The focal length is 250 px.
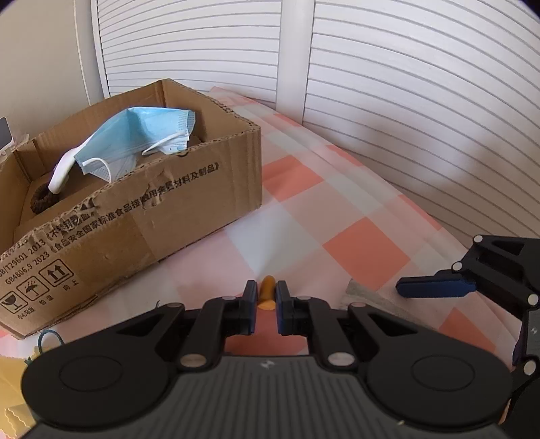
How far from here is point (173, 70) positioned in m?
0.490

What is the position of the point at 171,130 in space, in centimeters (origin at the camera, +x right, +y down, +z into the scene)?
(-9.2, -9.3, 21.9)

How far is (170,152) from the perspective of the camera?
0.228 metres

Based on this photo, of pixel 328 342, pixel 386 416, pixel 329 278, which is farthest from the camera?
pixel 329 278

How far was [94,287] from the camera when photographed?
14.5 cm

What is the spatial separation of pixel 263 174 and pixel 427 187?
0.266 m

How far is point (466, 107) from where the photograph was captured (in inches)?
8.74

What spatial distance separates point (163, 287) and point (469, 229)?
17.39 inches

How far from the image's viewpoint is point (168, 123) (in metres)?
0.216

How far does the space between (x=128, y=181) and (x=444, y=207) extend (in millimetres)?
418

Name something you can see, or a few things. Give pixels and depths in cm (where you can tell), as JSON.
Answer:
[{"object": "cardboard box", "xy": [142, 216], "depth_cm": 14.1}, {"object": "small orange earplug", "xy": [267, 291], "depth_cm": 15.2}, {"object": "dark ring-shaped hair tie", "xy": [42, 201]}, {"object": "checked sheet", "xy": [365, 250], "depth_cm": 19.1}]

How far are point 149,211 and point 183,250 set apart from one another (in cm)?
5.5

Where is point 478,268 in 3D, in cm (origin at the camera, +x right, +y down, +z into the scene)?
(13.2, 2.6, 11.5)

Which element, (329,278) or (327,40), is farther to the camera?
(327,40)

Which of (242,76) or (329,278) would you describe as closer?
(329,278)

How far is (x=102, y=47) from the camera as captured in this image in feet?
1.786

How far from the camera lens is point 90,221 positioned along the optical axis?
11.7 centimetres

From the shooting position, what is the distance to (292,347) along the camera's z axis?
144mm
